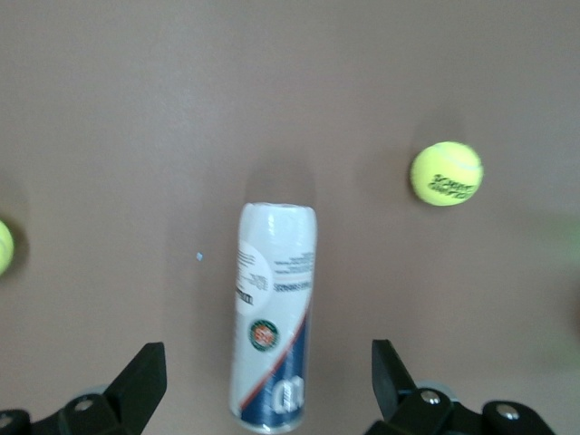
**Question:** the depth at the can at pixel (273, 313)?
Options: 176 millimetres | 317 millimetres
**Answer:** 317 millimetres

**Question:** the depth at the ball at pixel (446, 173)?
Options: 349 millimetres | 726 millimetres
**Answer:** 349 millimetres

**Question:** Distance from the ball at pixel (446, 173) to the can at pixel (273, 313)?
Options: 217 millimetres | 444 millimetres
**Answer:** 217 millimetres

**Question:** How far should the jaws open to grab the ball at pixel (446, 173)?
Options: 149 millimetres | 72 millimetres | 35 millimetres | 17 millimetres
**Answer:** 72 millimetres

